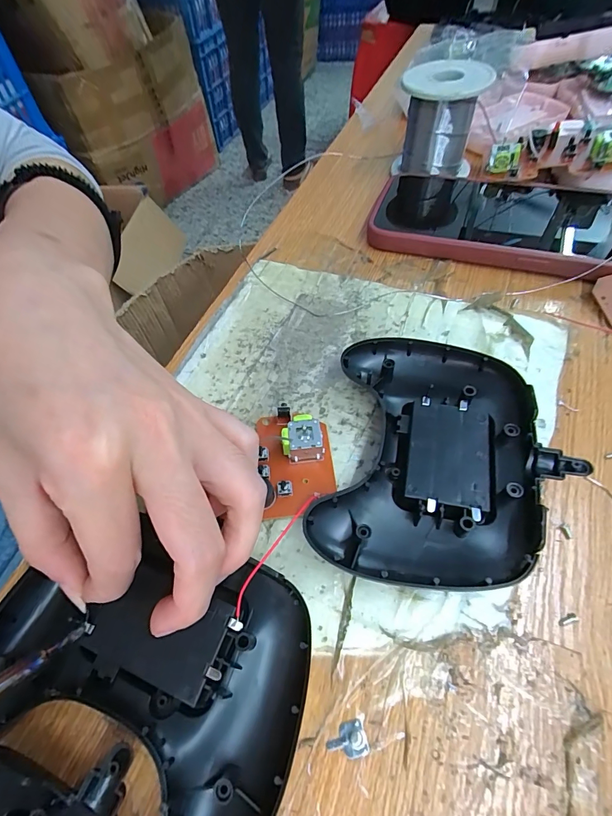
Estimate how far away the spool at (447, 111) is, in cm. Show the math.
Opposite edges: (447, 59), (446, 178)
True size ~ 9.3 cm
Apparent size = sqrt((447 - 446)**2 + (178 - 59)**2) = 119 px
Focal length ~ 380 px
Distance from the camera = focal length * true size / apparent size = 380 * 9.3 / 119 = 29.7 cm
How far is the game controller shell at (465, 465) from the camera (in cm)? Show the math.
Opposite edges: (304, 533), (591, 466)
True size ~ 13.8 cm
Apparent size = sqrt((591 - 304)**2 + (533 - 466)**2) = 295 px
Distance from the camera = focal length * true size / apparent size = 380 * 13.8 / 295 = 17.8 cm
